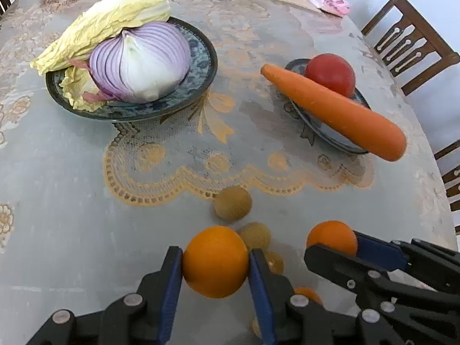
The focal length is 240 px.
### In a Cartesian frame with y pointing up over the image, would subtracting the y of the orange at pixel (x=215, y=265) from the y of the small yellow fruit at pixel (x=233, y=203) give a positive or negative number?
positive

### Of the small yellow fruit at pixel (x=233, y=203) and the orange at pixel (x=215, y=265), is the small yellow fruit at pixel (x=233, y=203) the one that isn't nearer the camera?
yes

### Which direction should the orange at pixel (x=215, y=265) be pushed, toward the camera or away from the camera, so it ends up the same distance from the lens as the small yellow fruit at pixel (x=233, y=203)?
away from the camera

